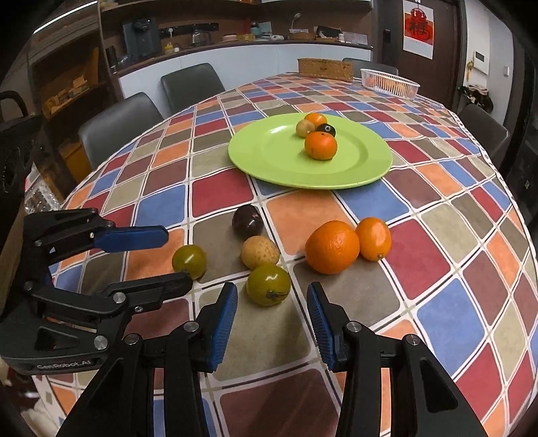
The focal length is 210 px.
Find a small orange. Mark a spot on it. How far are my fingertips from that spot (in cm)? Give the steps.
Where the fingertips would meet: at (274, 288), depth ≈ 12.9 cm
Small orange: at (331, 249), depth ≈ 12.7 cm
Forward = object depth − fingertip depth = 12.7 − 12.9 = -0.2 cm
Right of the fingertips ≈ 3.6 cm
Down from the fingertips ≈ -2.5 cm
Straight-line distance = √(forward² + right² + down²) = √((-0.2)² + 3.6² + (-2.5)²) = 4.4 cm
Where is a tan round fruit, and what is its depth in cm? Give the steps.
Pixel: (258, 251)
Opposite edges: (240, 256), (276, 246)
Size in the image = √((276 − 240)² + (256 − 246)²) = 37 px
Actual size ≈ 2.7 cm
Depth = focal length × actual size ÷ size in the image = 210 × 2.7 ÷ 37 = 15.3 cm
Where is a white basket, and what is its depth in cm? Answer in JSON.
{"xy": [383, 82], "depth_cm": 55.7}
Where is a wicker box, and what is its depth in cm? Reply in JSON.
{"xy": [323, 69], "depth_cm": 69.2}
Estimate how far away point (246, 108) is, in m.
0.43
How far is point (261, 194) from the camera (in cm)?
21.3
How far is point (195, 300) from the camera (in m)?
0.14
